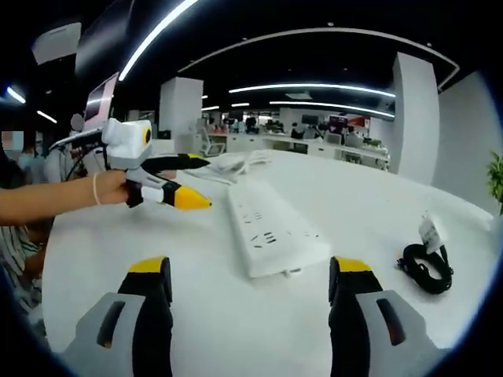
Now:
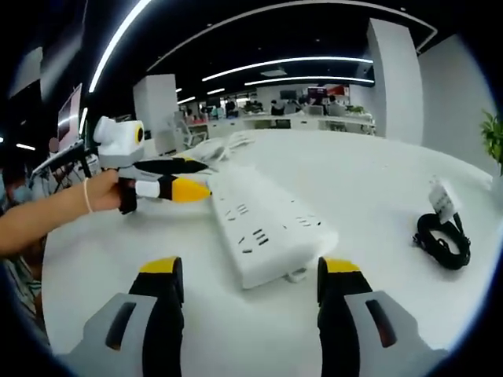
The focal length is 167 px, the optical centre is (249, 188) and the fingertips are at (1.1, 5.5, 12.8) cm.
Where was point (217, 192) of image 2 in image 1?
[236, 199]
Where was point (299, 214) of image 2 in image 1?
[302, 226]
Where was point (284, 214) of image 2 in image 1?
[290, 225]
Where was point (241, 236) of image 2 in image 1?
[254, 235]
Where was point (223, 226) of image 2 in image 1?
[239, 226]
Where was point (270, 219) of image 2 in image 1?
[279, 226]
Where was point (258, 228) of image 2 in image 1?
[268, 231]
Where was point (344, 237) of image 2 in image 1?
[337, 252]
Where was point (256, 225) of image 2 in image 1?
[267, 229]
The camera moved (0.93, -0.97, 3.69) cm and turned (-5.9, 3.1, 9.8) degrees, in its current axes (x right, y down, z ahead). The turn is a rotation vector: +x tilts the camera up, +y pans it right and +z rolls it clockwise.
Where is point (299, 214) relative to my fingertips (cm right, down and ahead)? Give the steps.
Match in image 1: (302, 226)
Lens distortion: too large to triangulate
Depth by eye: about 15.3 cm
Right of the camera = (x - centre x) * depth / focal length = (299 - 249) * 15.3 / 167 = 4.6 cm
Down from the camera = (y - centre y) * depth / focal length = (214 - 188) * 15.3 / 167 = 2.4 cm
Offset = (right, down, depth) - fingertips = (4.6, 2.4, 15.3) - (1.1, 5.5, 12.8) = (3.5, -3.1, 2.5) cm
Is that point where the fingertips would close? no
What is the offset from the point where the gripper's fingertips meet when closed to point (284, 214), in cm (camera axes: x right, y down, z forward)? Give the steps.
Match in image 1: (290, 225)
Lens distortion: small
With the camera's turn undone = (290, 225) rotated by (5.9, -3.1, -9.8) degrees = (284, 201)
Parallax in y = 201 - 214 = -13 px
Pixels from centre = 201 - 188 = 13 px
Depth = (focal length * move down - pixels from centre * move ahead) / parallax = (167 * (-0.97) - 13 * 3.69) / (-13) = (-161.99 - 47.97) / (-13) = -209.96 / (-13) = 16.2 cm
Right of the camera = (x - centre x) * depth / focal length = (284 - 249) * 16.2 / 167 = 3.4 cm
Down from the camera = (y - centre y) * depth / focal length = (214 - 188) * 16.2 / 167 = 2.5 cm
Offset = (right, down, depth) - fingertips = (3.4, 2.5, 16.2) - (1.1, 5.5, 12.8) = (2.3, -3.0, 3.4) cm
Is that point where the fingertips would close? no
